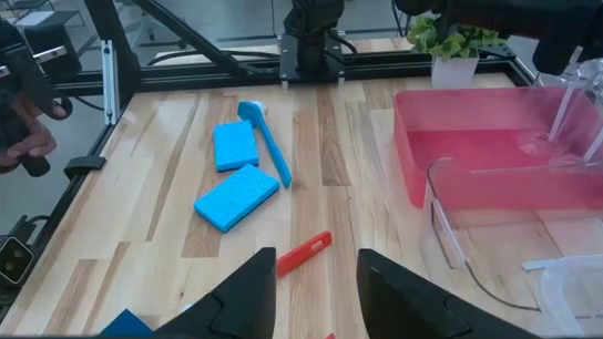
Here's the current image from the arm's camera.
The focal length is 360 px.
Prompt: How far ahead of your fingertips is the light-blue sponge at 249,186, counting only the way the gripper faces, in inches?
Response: 13.8in

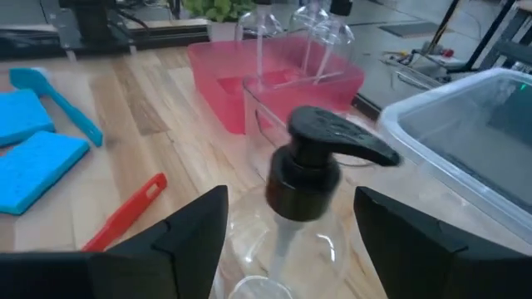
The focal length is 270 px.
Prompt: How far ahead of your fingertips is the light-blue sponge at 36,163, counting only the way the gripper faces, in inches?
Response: 6.2in

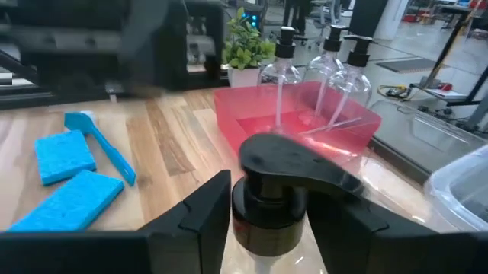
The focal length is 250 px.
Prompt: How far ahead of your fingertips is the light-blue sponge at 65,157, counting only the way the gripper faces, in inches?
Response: 8.1in

